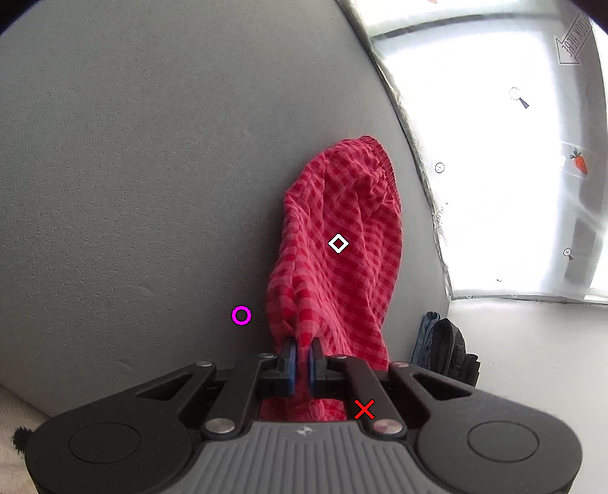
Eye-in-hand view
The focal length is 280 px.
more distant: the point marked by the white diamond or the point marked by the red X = point marked by the white diamond
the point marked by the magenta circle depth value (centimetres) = 24.6
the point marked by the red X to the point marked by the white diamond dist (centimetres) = 20.0
